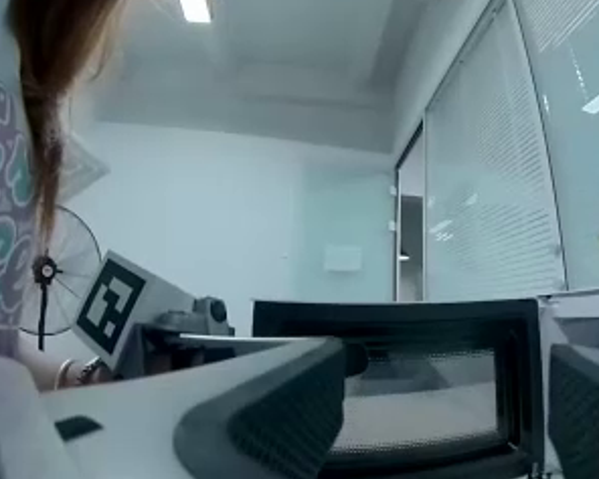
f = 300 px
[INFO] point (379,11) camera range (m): 2.0
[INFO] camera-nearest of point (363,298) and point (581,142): point (581,142)
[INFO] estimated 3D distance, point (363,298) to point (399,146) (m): 1.3
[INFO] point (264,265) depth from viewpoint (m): 2.6
